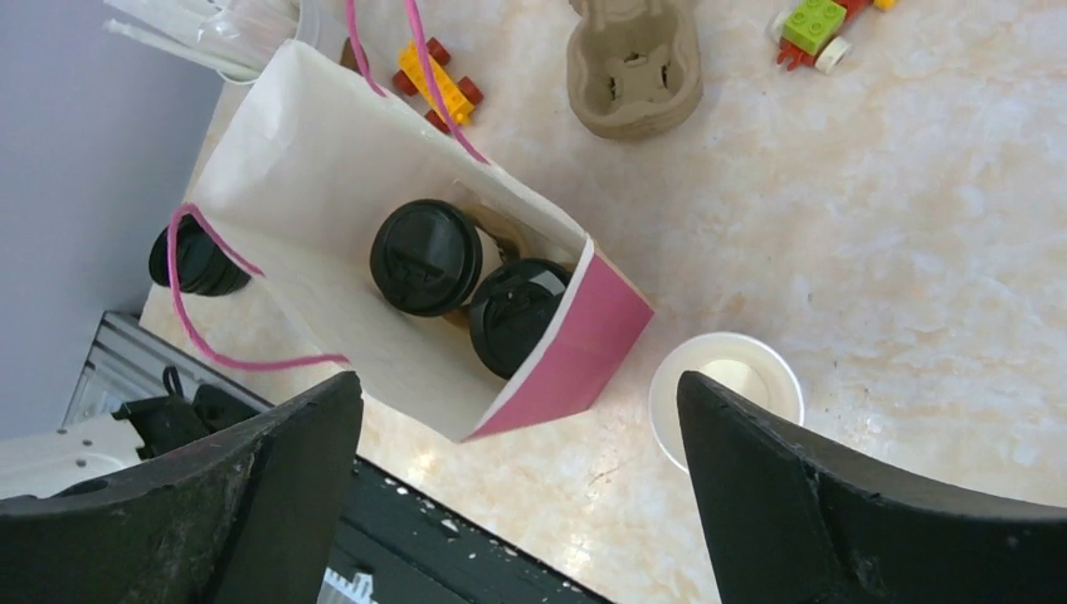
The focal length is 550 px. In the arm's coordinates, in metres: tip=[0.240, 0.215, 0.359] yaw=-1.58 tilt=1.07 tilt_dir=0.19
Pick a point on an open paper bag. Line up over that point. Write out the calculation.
Open paper bag: at (315, 189)
Spot straight below the gripper: (660, 392)
Error right in the picture ≈ -0.200 m
Error up in the picture ≈ 0.131 m
Picture right, in the arm's axes = (cos(yaw), sin(yaw)) = (cos(-1.58), sin(-1.58)) = (-0.009, -1.000)
Picture up, in the arm's axes = (-sin(yaw), cos(yaw)) = (1.000, -0.009)
Move = error right × picture right + error up × picture up = -0.200 × (-0.009, -1.000) + 0.131 × (1.000, -0.009) = (0.133, 0.199) m
Target = tip + move = (0.240, 0.215) + (0.133, 0.199) = (0.373, 0.414) m
Distance to move = √(0.133² + 0.199²) = 0.239 m
Lined up to begin with (within 0.02 m)? 0.239 ≥ 0.02, so no
